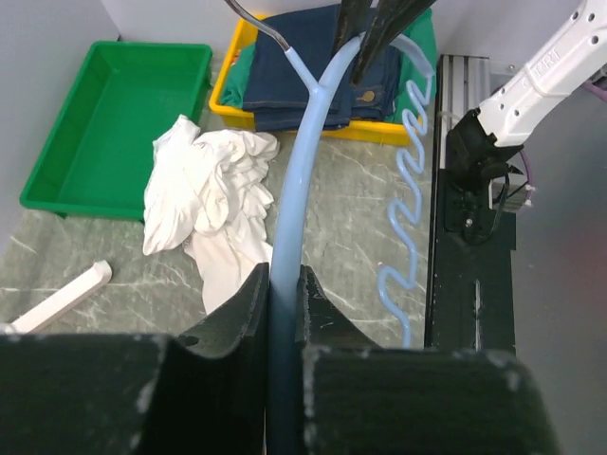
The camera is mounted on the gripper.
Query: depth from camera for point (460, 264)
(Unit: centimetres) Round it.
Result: 57
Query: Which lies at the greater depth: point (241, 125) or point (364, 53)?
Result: point (241, 125)
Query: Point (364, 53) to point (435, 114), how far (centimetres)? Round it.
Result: 55
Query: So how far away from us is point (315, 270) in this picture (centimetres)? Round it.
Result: 59
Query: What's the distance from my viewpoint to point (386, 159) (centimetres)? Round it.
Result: 66
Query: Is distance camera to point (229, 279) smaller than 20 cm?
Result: No.
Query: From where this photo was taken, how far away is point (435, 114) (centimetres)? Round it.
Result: 70
